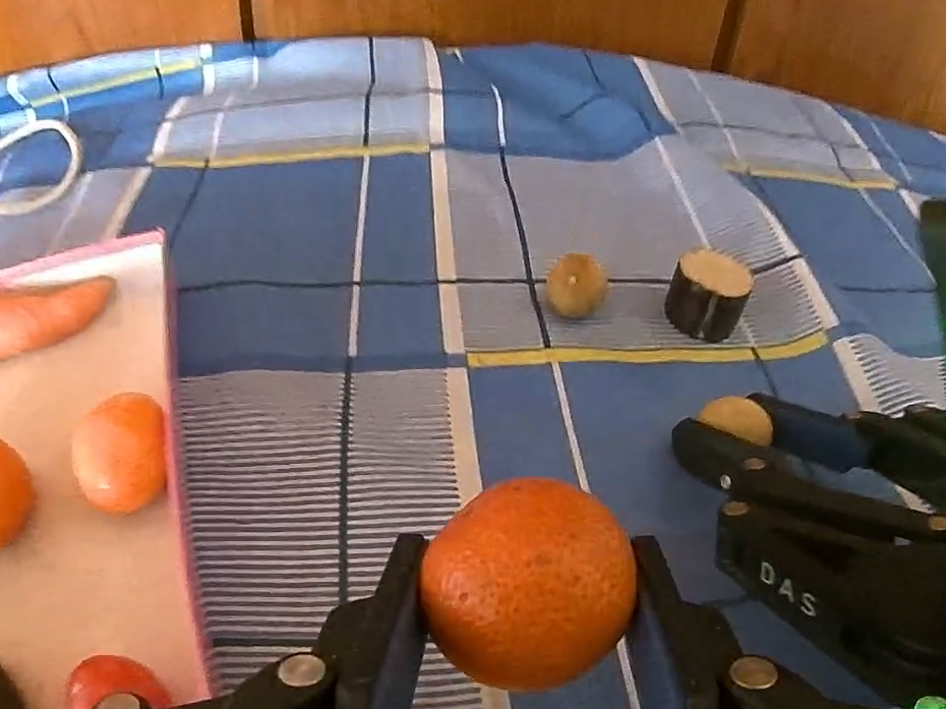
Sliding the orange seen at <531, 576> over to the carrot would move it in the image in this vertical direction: up.
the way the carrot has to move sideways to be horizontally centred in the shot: right.
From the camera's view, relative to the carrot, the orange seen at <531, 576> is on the right.
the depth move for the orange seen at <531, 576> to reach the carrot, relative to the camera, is farther
